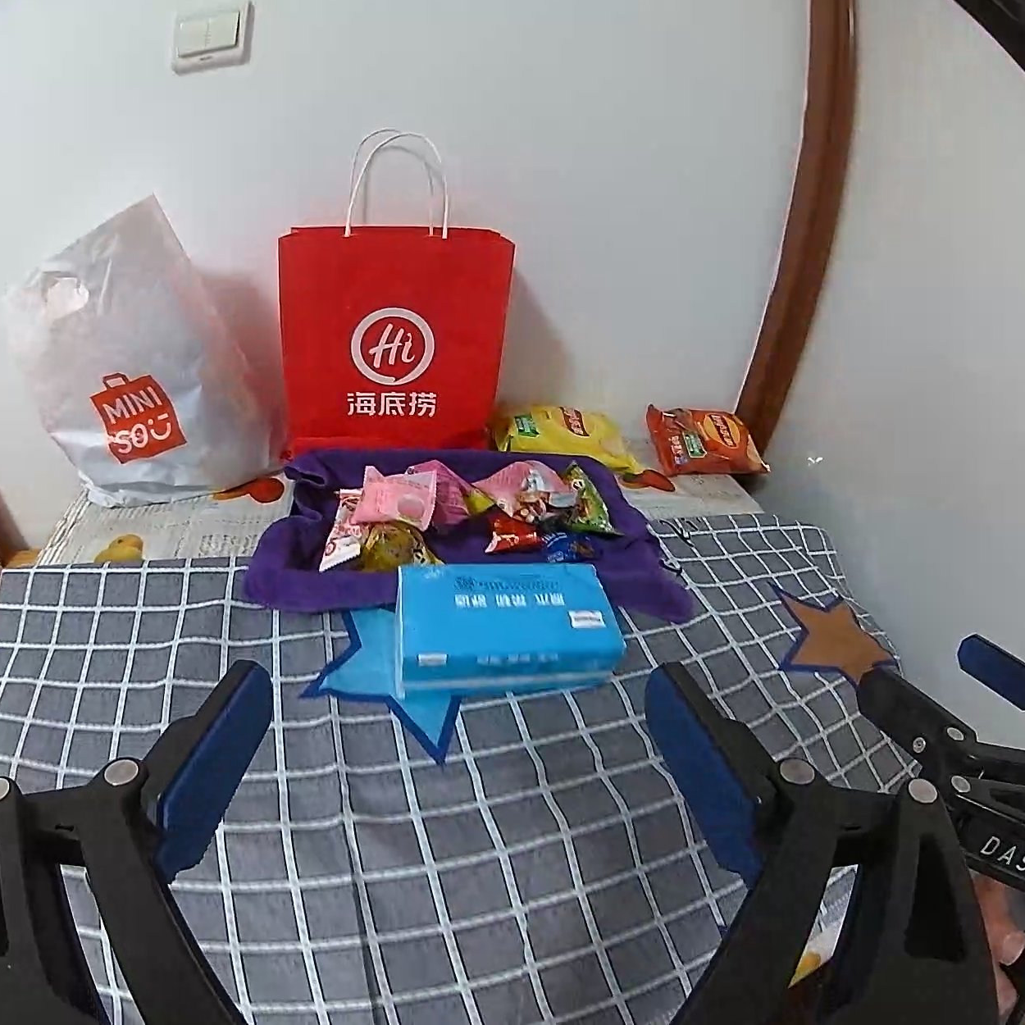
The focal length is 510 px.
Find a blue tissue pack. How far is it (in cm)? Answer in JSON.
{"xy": [533, 626], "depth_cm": 33.7}
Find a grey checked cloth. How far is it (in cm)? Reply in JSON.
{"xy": [542, 875], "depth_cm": 24.5}
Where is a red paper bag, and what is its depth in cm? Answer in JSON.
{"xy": [392, 316], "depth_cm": 46.6}
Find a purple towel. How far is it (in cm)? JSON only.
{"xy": [283, 579], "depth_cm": 38.3}
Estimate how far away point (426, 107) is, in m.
0.405
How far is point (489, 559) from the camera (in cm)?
46.6
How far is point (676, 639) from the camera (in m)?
0.411
